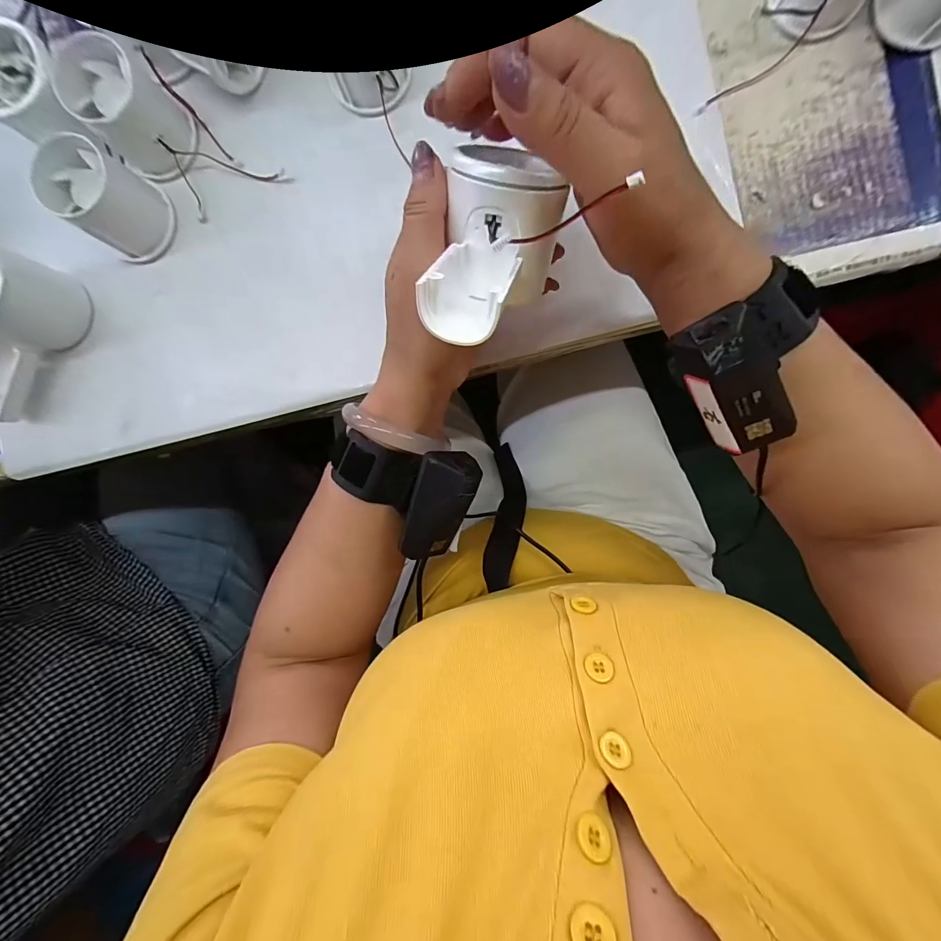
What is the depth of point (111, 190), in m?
0.248
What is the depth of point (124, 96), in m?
0.240
